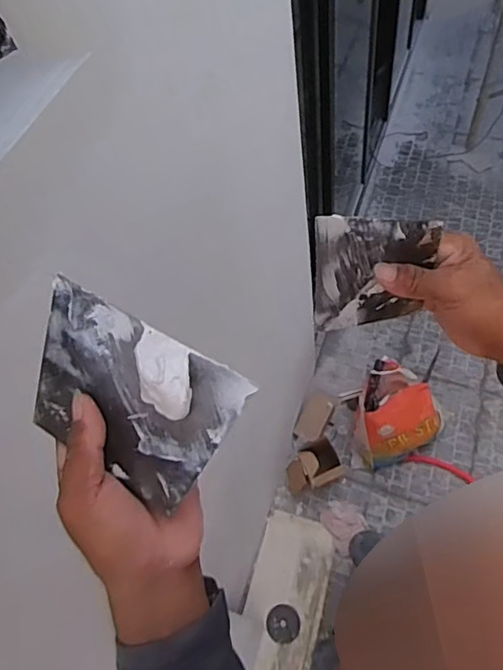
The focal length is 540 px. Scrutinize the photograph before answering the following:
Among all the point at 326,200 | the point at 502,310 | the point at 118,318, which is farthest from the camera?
the point at 326,200

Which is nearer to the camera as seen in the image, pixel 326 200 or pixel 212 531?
pixel 212 531

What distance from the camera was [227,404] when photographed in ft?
0.986

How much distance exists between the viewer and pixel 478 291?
388 mm

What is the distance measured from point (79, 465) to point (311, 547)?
186.3 cm

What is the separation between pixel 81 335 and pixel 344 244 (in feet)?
0.648

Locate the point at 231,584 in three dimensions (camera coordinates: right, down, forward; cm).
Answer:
(-6.5, 80.4, 184.1)

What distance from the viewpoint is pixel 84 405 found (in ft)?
1.067

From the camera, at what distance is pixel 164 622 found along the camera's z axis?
33.1 cm

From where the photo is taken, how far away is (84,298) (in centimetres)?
33.2

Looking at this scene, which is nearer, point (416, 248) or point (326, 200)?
point (416, 248)

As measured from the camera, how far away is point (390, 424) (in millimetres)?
1924

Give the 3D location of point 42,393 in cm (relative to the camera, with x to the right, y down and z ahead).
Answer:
(-13.5, 3.7, 35.4)

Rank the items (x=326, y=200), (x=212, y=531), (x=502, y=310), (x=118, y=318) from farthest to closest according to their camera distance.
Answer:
(x=326, y=200) > (x=212, y=531) > (x=502, y=310) > (x=118, y=318)

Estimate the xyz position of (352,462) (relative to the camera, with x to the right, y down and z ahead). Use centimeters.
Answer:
(39.1, 48.2, 211.4)

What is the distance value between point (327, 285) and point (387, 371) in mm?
1773

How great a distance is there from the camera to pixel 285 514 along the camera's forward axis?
2.058 m

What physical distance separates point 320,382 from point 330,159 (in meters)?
0.925

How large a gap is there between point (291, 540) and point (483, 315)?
1.796 m

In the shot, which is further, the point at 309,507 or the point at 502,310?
the point at 309,507

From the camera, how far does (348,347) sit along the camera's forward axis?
2.388m

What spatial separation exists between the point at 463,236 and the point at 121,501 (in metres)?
0.302

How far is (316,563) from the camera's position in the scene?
6.534 ft
